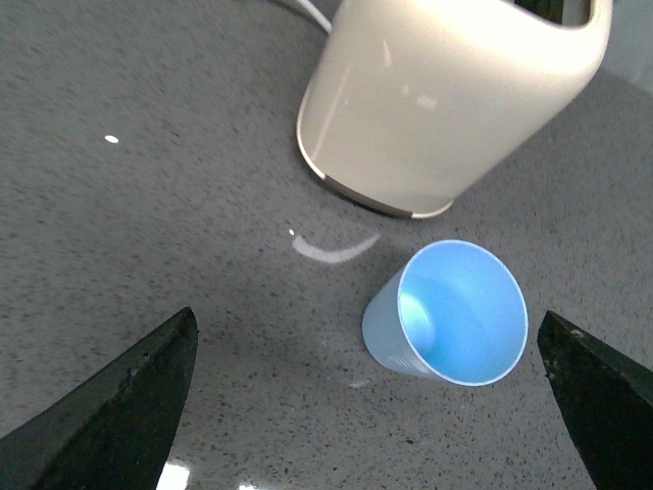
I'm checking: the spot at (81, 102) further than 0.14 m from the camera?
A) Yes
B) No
A
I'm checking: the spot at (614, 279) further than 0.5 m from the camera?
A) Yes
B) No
B
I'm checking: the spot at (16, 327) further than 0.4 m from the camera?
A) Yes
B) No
B
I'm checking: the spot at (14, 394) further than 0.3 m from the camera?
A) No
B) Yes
A
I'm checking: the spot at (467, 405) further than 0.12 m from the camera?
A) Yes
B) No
A
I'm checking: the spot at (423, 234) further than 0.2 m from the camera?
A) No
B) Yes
B
